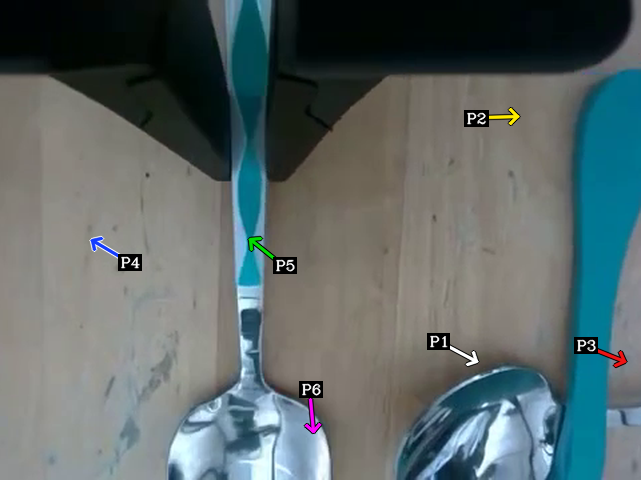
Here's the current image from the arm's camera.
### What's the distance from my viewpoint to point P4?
100 mm

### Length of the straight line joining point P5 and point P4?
38 mm

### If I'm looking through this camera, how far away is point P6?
106 mm

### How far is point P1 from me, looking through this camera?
114 mm

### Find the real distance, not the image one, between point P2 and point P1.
64 mm

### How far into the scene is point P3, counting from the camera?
121 mm

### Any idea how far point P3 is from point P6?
86 mm

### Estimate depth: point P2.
113 mm

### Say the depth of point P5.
105 mm

